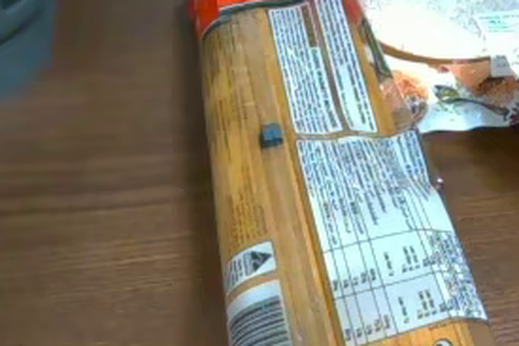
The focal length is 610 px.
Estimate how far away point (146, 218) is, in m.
0.25
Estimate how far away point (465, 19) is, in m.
0.30
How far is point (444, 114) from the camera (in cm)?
28.8
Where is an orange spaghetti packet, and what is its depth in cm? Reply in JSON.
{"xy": [344, 263], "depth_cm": 19.3}
